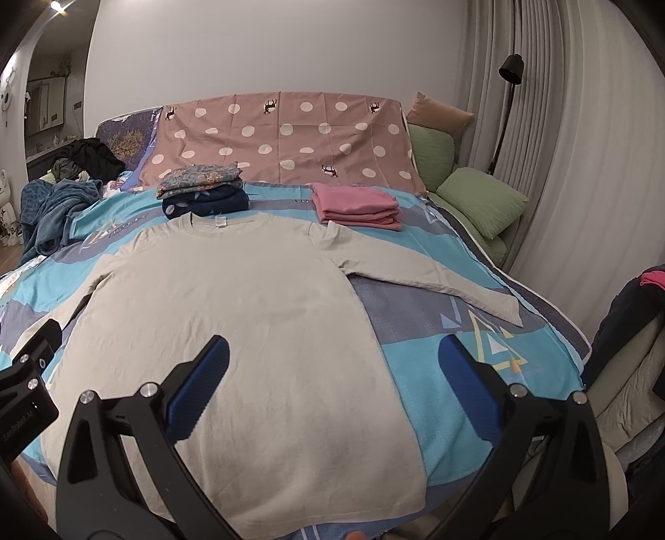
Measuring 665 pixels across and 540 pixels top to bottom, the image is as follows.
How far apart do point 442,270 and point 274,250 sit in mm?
343

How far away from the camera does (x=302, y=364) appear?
265mm

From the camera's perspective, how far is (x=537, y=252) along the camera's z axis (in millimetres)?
983

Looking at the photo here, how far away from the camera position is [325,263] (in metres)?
0.424

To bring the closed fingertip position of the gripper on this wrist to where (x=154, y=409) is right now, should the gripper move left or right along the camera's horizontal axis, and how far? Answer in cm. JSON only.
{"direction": "left", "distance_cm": 5.5}

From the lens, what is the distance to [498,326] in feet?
1.303

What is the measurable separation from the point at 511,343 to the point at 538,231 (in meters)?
0.993

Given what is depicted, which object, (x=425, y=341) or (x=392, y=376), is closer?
(x=392, y=376)

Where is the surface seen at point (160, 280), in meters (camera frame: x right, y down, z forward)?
(-0.274, 0.027, 0.343)

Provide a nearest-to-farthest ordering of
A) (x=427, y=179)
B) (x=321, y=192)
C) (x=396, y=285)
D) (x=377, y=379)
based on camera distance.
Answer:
1. (x=377, y=379)
2. (x=396, y=285)
3. (x=321, y=192)
4. (x=427, y=179)

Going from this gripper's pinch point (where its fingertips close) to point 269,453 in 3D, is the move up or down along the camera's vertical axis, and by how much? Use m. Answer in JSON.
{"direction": "down", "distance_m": 0.132}

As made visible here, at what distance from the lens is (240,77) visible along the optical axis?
1127 mm

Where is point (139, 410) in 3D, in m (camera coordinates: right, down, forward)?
(-0.057, 0.043, 0.050)

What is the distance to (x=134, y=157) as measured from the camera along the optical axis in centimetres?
101.0

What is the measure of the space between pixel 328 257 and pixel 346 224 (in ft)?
0.524

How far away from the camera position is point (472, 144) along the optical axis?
136.9cm

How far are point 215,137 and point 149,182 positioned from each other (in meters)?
0.411

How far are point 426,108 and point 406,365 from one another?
152.9 centimetres

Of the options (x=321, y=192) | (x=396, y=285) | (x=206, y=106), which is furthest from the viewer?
(x=206, y=106)

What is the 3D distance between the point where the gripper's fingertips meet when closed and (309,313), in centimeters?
20.7

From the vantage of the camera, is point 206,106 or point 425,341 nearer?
point 425,341

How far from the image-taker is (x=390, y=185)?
3.826 ft

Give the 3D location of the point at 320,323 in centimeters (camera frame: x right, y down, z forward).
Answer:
(-1.5, 7.6, 31.8)

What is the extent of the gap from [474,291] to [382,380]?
0.344 m

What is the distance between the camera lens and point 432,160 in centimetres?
138.5

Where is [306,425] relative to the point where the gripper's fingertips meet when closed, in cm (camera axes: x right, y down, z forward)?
(-2.5, 11.6, 7.5)

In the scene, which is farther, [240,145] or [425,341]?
[240,145]
